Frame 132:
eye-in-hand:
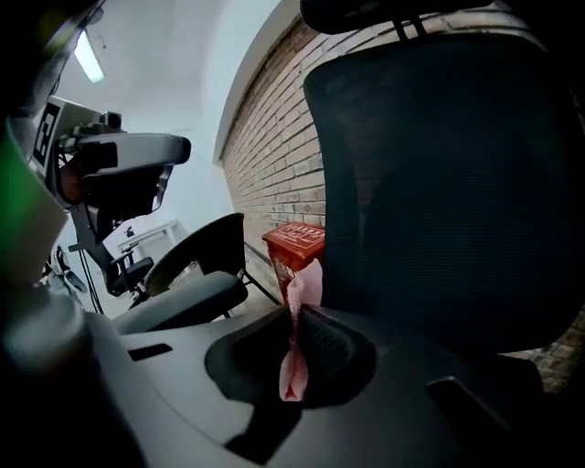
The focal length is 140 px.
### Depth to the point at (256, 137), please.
784 mm

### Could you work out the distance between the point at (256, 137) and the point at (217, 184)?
1550 mm

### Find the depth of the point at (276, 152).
666 mm

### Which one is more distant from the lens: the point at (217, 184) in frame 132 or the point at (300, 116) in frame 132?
the point at (217, 184) in frame 132

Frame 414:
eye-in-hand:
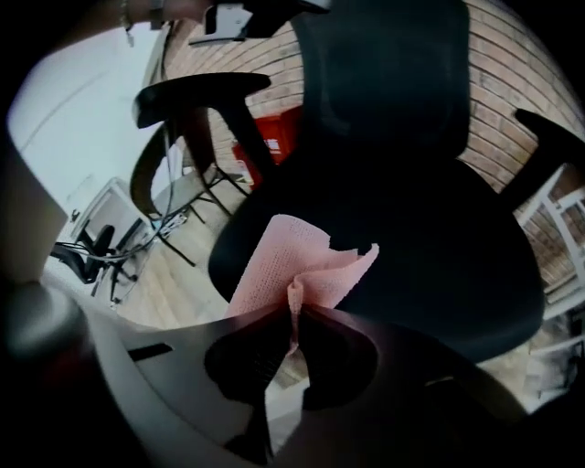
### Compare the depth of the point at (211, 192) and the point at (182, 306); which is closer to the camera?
the point at (211, 192)

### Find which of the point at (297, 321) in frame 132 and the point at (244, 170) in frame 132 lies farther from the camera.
the point at (244, 170) in frame 132

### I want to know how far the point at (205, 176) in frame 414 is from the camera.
511 mm

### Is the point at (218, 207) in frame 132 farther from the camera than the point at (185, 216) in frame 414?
yes

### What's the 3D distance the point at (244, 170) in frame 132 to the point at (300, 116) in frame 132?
852 mm

